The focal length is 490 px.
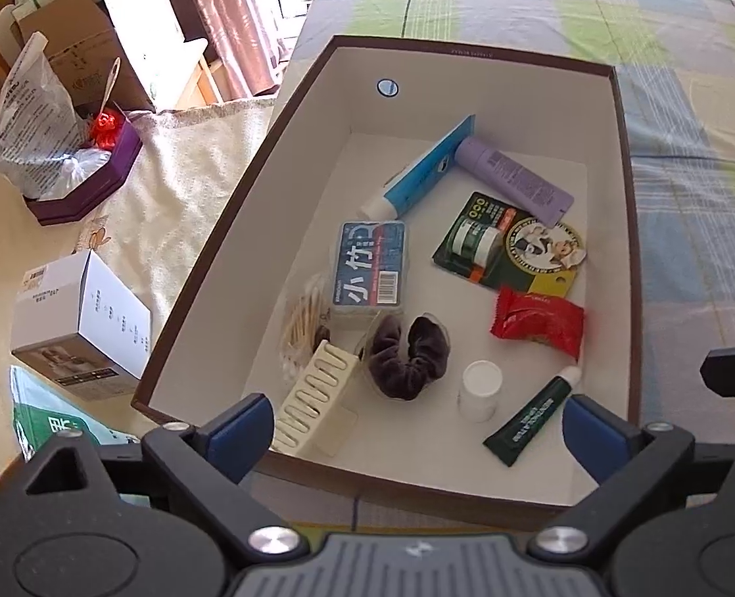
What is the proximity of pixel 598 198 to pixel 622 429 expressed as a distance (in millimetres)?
299

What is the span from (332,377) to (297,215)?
0.505ft

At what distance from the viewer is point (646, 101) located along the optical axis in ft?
1.542

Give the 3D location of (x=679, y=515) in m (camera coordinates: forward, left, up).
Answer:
(0.055, -0.044, -0.032)

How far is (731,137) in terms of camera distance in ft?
1.409

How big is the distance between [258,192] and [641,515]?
0.308m

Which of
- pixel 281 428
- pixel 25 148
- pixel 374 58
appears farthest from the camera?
pixel 25 148

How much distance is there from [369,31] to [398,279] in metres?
0.412

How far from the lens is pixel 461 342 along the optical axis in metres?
0.356

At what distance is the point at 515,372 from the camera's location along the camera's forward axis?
0.337m

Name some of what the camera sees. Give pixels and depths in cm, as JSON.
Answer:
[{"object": "small jar", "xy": [511, 250], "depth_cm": 38.8}, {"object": "blue tube", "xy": [423, 175], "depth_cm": 40.7}, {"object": "white-capped bottle", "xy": [478, 388], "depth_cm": 28.7}, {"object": "crinkled red packet", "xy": [538, 313], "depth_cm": 32.3}, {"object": "rectangular container", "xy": [634, 283], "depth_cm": 23.6}, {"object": "matte lilac tube", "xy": [515, 181], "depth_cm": 40.4}]

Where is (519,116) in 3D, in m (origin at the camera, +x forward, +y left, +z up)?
(0.405, -0.134, 0.164)

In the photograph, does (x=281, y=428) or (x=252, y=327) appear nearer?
(x=281, y=428)

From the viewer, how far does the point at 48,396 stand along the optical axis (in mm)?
455

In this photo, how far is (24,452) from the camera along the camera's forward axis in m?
0.363

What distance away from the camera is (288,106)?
34.7 cm

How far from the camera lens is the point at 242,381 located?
0.352 meters

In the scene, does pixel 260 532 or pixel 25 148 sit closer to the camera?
pixel 260 532
